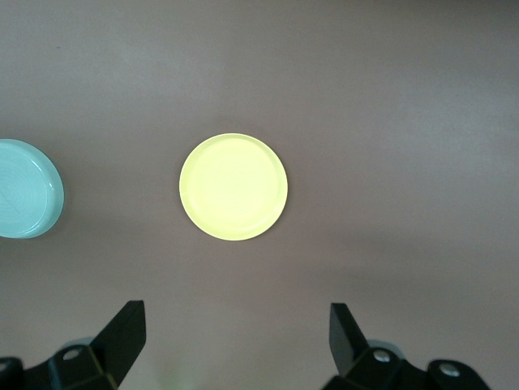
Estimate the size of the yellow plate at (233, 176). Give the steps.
Physical size ≈ 18.7 cm
Edge pixels: (179, 186), (287, 186)
Size in pixels = 287 − 179 = 108 px
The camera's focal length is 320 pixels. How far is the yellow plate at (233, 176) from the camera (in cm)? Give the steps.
Depth = focal length × physical size / size in pixels = 320 × 18.7 / 108 = 55.4 cm
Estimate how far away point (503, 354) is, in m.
0.593
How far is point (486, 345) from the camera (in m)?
0.591
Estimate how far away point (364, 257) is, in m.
0.571
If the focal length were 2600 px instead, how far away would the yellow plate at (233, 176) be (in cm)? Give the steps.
Depth = focal length × physical size / size in pixels = 2600 × 18.7 / 108 = 450.2 cm
